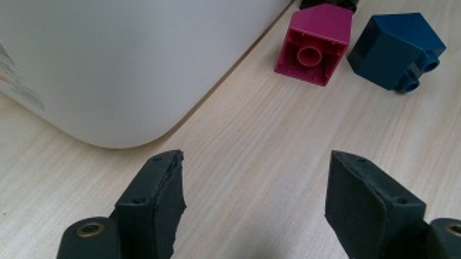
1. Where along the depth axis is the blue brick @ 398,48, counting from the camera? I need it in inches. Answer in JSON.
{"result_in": 6.5}
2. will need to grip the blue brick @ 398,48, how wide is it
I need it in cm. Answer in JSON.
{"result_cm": 4.3}
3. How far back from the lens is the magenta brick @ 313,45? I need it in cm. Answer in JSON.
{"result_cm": 16.0}
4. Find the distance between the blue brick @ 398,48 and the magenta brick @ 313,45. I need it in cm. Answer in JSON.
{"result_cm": 4.9}
